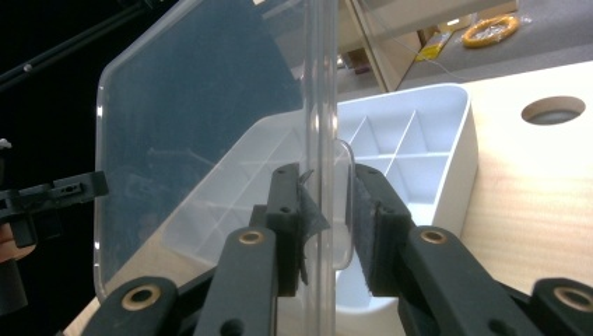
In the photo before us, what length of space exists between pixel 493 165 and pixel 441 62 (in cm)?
155.8

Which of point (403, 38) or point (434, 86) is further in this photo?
point (403, 38)

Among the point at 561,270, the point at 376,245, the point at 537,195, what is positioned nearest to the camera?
the point at 376,245

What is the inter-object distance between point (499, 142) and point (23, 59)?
4.837 feet

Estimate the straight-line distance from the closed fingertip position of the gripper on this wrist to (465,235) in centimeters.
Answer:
20.6

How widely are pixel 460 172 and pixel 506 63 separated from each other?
140.7 cm

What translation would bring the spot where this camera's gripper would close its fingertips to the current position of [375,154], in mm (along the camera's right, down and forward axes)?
(89, -23, 262)

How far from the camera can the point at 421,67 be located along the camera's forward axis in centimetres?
169.0

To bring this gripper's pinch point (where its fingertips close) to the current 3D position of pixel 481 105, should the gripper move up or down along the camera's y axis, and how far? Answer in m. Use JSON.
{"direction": "up", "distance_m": 0.082}

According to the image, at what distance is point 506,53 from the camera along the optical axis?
4.495ft

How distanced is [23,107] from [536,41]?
2094 mm

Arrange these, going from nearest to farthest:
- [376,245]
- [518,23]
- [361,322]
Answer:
[376,245] → [361,322] → [518,23]

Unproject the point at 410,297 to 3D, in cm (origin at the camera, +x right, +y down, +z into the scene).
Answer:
(2.6, 2.9, 6.9)

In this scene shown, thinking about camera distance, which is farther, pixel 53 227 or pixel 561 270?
pixel 53 227

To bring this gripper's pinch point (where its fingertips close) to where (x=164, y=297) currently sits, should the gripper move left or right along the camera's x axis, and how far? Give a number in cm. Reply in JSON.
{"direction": "left", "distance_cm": 3.3}

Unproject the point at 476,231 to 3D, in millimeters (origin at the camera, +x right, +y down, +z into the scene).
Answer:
(153, 54, 256)

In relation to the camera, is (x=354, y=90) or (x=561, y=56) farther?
(x=354, y=90)

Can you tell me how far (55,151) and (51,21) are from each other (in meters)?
0.482

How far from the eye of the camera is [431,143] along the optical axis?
0.342 m

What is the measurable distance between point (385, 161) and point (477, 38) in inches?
63.02

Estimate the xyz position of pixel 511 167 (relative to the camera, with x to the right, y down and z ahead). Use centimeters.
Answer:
(20.3, 0.0, 28.4)

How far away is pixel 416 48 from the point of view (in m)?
1.731

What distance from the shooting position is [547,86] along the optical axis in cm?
33.6

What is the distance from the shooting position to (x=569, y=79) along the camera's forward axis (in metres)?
0.327

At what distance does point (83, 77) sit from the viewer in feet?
3.873

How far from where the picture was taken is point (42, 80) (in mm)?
1115

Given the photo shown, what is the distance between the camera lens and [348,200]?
9.6 cm
